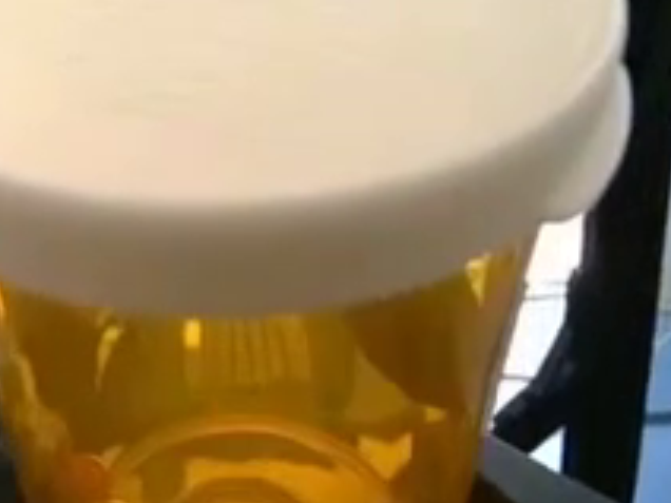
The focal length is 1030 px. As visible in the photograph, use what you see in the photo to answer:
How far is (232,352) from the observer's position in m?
0.062

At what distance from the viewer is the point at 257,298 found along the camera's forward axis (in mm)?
56

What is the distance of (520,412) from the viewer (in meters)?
0.660

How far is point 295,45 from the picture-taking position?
2.52 inches

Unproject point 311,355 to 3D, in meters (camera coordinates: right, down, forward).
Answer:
(-0.002, 0.006, 0.064)

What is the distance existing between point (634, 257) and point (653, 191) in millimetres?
39

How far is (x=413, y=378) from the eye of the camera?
0.224 feet

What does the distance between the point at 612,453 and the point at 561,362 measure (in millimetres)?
66

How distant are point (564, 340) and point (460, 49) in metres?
0.604

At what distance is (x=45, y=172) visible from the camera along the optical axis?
0.179 ft

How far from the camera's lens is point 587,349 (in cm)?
64.4

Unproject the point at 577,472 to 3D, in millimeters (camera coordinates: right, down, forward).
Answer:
(145, 137, 667)

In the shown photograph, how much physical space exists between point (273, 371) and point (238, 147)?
1.5 cm

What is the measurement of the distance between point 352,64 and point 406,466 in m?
0.029

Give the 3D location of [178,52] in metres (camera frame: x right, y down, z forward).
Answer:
(-0.010, -0.012, 0.063)

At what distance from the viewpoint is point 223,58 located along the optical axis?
0.063 m

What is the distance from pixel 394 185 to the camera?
0.183 ft
